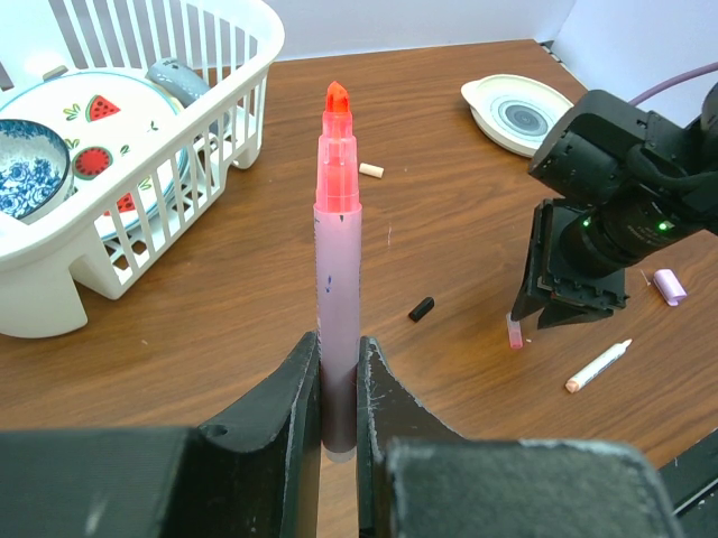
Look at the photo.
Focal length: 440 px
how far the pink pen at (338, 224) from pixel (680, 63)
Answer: 0.877 meters
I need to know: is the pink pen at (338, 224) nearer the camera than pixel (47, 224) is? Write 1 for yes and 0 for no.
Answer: 1
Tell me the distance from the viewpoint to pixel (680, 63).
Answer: 0.714 meters
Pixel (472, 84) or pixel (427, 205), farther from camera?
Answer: Pixel (472, 84)
